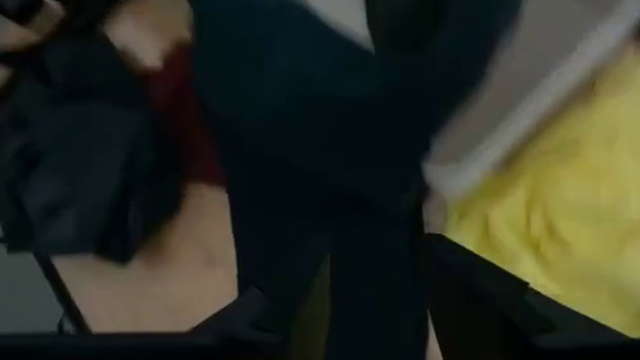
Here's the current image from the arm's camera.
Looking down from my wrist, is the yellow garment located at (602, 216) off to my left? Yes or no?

No.

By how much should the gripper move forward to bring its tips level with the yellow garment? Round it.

Around 19 cm.

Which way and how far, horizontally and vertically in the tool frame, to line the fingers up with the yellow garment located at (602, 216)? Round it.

Right by 20 cm, down by 8 cm.

